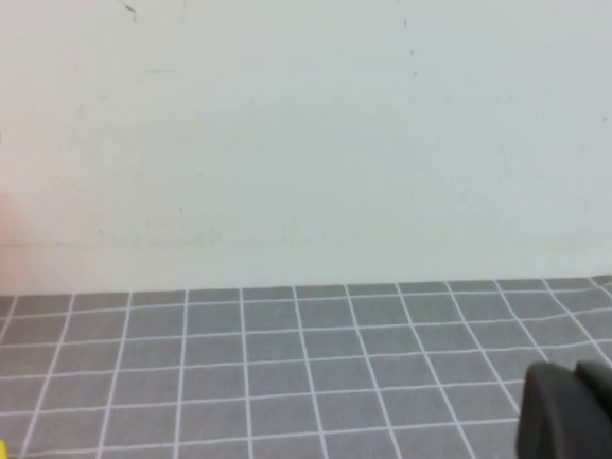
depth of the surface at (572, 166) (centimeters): 59.1
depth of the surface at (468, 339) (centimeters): 55.7
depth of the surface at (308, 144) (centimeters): 55.6
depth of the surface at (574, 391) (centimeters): 10.0
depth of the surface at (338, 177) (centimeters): 57.3
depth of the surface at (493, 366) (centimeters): 52.6
